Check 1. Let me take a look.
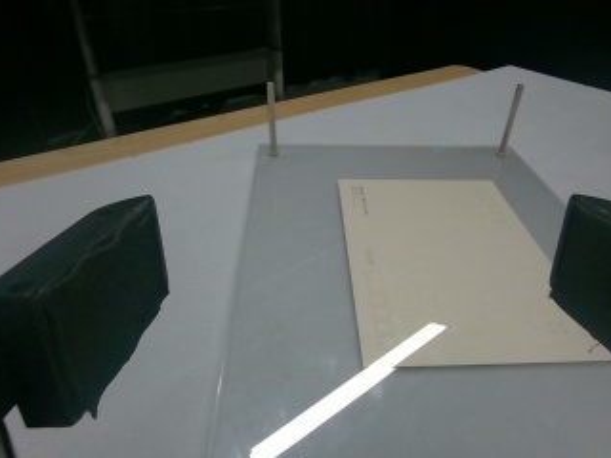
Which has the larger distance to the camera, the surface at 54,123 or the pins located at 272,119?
The surface at 54,123 is deeper.
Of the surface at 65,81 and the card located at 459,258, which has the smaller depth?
It's the card located at 459,258.
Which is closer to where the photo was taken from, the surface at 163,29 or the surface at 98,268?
Should be the surface at 98,268.
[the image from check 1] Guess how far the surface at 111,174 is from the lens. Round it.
Its depth is about 36 cm.
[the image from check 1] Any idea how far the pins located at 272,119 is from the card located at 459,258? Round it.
Straight line: 21 cm.
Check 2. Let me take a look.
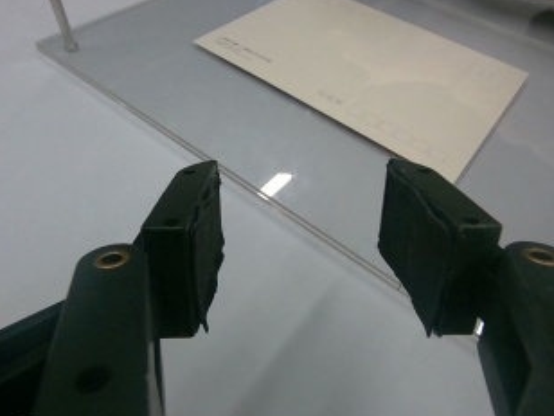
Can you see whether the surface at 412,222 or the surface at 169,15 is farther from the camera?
The surface at 169,15.
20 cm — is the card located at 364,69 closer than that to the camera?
No
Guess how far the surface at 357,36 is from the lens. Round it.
It's about 28 cm away.
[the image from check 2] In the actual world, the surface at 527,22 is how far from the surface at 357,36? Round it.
My estimate is 15 cm.
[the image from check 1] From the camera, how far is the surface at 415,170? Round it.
37 cm.
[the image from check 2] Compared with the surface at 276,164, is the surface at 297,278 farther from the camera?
No
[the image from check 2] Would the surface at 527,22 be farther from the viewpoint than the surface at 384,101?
Yes
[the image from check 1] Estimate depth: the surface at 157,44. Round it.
176 cm from the camera.
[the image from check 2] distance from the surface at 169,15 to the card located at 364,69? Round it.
Around 14 cm, point to point.
